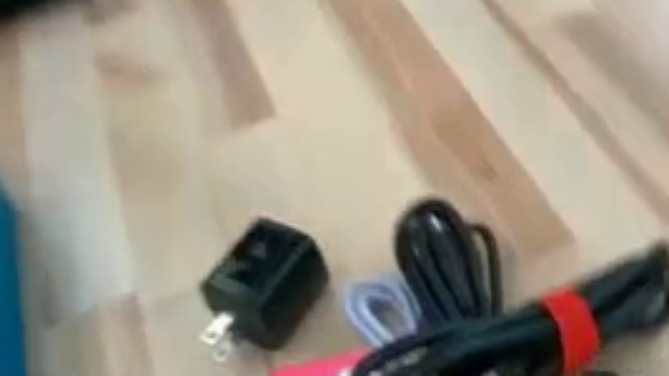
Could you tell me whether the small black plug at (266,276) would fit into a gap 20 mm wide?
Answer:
no
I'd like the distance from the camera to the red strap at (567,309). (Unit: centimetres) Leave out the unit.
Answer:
25.6
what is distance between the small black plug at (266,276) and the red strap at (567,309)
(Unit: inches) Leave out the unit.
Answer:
4.6
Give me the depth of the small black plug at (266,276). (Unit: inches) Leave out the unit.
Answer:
12.0
